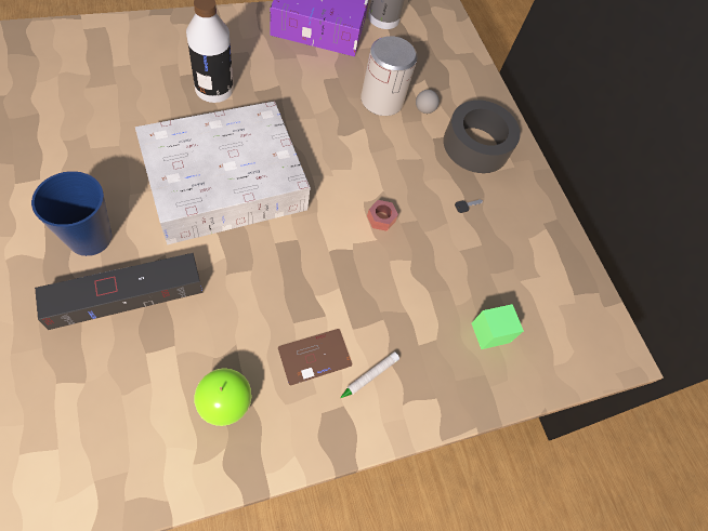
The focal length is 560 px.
Of the can seen at (388, 75) and the card seen at (314, 356), is the latter farther from the camera? True or false?
false
Find the depth of the marker seen at (370, 374). Answer in a sentence.
The distance from the camera to the marker seen at (370, 374) is 0.715 metres.
From where this photo was taken, how far away is the box seen at (222, 171)? Answer in a sentence.
The distance from the camera to the box seen at (222, 171) comes out to 0.765 metres.
